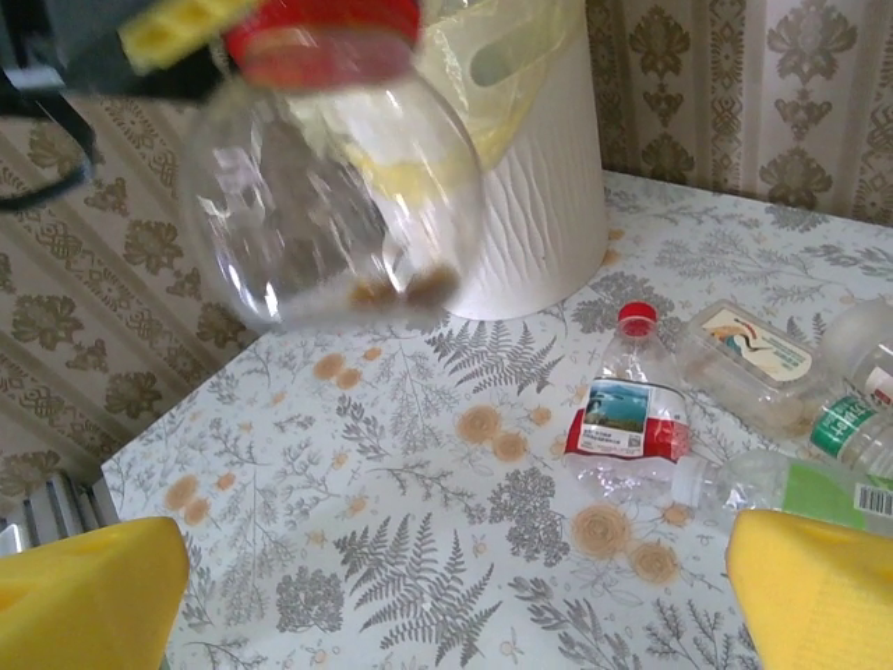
- In gripper-forward terms, how far away is the white label near (872, 501) from the tips? [inches] No need to be exact.
- 6 in
- What distance lies between the green label near (842, 419) and the tips of the gripper? [inches] No need to be exact.
- 14 in
- Tell me the sideways distance I'd have to cover to line up with the white label near (872, 501). [inches] No need to be exact.
- right: 9 in
